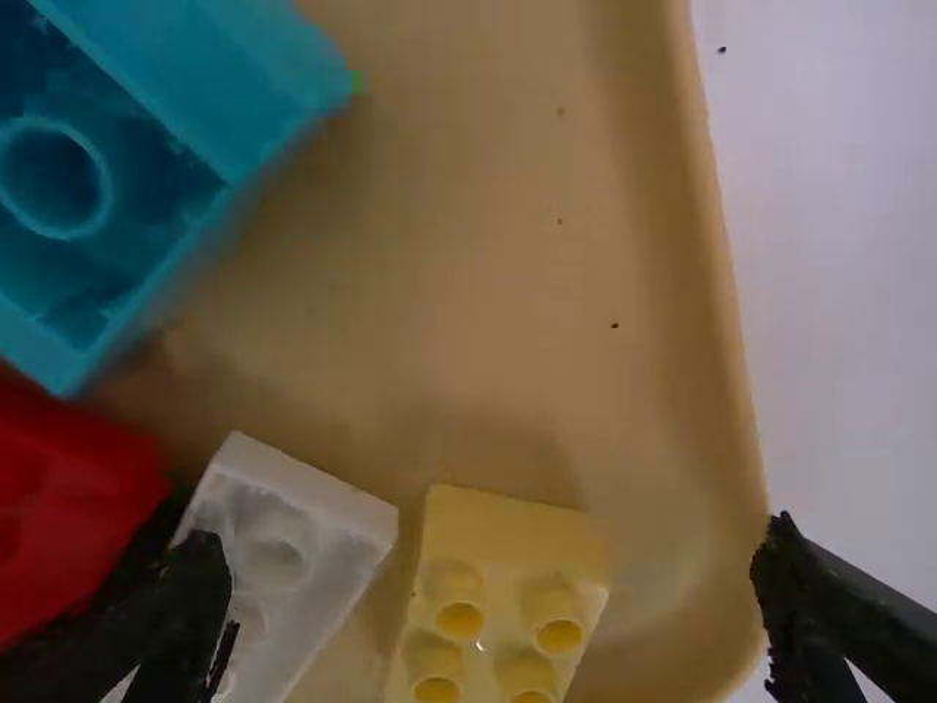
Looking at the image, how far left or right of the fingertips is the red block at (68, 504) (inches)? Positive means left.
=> 2.5
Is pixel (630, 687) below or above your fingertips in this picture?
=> below
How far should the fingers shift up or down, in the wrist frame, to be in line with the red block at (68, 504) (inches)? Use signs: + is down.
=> -0.6
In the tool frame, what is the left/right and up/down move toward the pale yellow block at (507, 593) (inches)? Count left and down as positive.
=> -0.2, 0.2
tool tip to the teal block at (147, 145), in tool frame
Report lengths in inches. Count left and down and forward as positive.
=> 1.6, -2.6, 0.1
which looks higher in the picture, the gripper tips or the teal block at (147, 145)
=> the teal block at (147, 145)
